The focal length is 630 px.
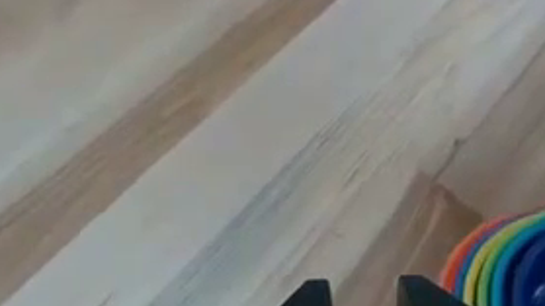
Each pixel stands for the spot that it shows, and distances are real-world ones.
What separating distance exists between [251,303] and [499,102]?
6.16 inches

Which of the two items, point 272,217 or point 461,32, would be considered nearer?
point 272,217

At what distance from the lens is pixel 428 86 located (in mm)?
311

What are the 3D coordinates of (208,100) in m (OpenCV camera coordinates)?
(-0.030, -0.025, 0.305)

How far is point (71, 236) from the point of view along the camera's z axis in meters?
0.270

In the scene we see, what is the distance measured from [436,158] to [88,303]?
165 mm

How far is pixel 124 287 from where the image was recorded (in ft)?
0.850

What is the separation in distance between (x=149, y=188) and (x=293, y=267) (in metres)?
0.073

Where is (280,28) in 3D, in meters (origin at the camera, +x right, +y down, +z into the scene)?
(0.004, -0.063, 0.327)

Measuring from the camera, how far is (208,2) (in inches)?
13.19

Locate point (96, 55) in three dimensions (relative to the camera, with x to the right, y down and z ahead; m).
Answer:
(-0.085, -0.047, 0.317)

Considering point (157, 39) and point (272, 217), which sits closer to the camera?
point (272, 217)

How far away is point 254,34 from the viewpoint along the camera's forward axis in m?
0.325

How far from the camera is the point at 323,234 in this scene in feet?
0.890

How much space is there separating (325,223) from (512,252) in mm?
98

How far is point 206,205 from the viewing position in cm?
27.8

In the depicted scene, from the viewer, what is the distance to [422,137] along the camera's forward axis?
296 mm

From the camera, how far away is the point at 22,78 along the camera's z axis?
0.309 meters

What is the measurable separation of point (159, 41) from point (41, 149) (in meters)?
0.078

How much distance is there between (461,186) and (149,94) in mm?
152
